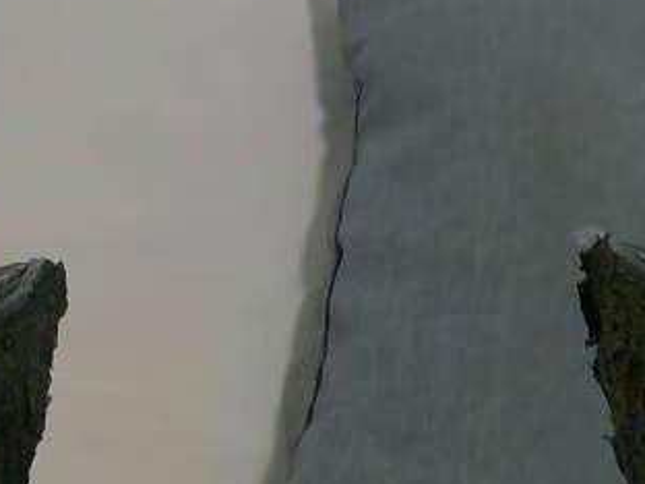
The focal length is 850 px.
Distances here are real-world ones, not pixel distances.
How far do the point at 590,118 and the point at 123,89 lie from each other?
0.795 feet

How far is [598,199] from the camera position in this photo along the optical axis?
304 mm

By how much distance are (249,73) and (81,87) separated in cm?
9.2

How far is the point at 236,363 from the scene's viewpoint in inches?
14.15

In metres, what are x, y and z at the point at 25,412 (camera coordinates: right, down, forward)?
(-0.034, 0.019, 0.094)

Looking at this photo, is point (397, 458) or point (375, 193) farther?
point (375, 193)

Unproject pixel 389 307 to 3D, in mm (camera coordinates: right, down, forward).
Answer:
(23, 23, 310)

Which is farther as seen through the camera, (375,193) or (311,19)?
(311,19)

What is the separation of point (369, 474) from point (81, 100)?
266 mm

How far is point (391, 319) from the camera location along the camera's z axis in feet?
1.002

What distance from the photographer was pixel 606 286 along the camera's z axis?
0.104 m

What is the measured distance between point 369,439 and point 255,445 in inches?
2.99

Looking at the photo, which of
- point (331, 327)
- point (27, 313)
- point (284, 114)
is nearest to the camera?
point (27, 313)

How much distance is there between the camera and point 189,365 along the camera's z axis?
1.166 ft

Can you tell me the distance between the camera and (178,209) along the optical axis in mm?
404

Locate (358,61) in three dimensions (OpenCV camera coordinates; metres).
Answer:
(0.017, -0.089, 0.416)

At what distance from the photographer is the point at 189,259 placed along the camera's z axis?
38.7cm

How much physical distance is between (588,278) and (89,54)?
15.86 inches

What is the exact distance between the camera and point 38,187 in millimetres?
401

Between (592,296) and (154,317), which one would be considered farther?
(154,317)

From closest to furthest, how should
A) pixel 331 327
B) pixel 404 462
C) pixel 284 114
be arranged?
pixel 404 462 < pixel 331 327 < pixel 284 114

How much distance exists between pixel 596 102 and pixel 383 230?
95 millimetres

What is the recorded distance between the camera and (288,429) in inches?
13.61
